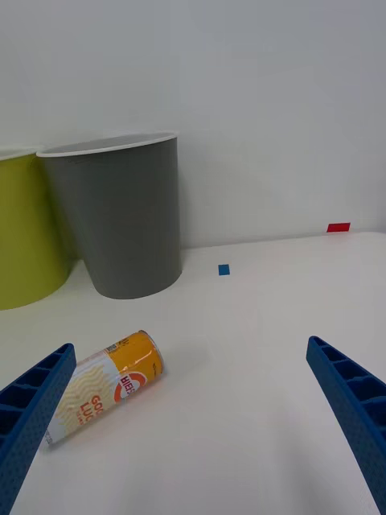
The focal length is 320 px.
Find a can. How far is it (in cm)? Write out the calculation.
Location: (98, 383)
Edges: (79, 362), (108, 407)
Apparent size = √((108 - 79)² + (407 - 362)²) = 54 px
Actual size ≈ 5.2 cm
Distance from the camera = focal length × actual size / apparent size = 320 × 5.2 / 54 = 30.8 cm
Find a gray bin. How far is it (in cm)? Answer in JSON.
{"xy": [124, 212], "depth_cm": 43.1}
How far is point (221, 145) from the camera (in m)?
0.563
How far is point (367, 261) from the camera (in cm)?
53.0
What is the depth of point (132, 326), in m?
0.440
